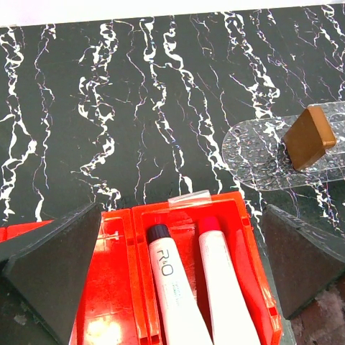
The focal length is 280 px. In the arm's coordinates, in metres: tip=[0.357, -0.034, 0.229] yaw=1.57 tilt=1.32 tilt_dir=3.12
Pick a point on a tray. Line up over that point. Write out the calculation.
Tray: pixel (261, 147)
Where the gripper would land: (166, 262)
Error right in the picture ≈ 0.138 m
Error up in the picture ≈ 0.175 m
Picture right, in the arm's axes = (cos(yaw), sin(yaw)) = (cos(1.57), sin(1.57)) = (0.001, 1.000)
Picture up, in the arm's axes = (-sin(yaw), cos(yaw)) = (-1.000, 0.001)
Move = error right * picture right + error up * picture up = 0.138 * (0.001, 1.000) + 0.175 * (-1.000, 0.001) = (-0.175, 0.138) m
New position = tip + move = (0.357, -0.034) + (-0.175, 0.138) = (0.182, 0.104) m
Distance to move = sqrt((-0.175)^2 + 0.138^2) = 0.223 m
Lined up already (within 0.02 m)? 0.223 >= 0.02, so no
